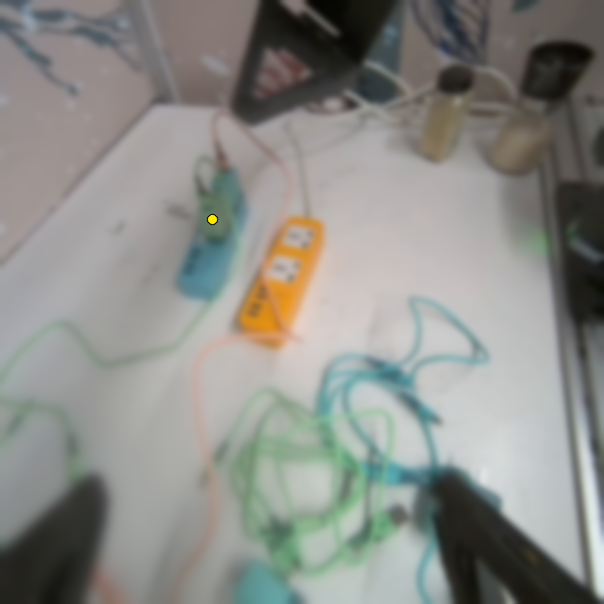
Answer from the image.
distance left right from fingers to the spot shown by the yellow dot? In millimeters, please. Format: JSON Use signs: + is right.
{"right_mm": -63}
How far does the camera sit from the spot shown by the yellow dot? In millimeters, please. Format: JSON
{"estimate_mm": 392}
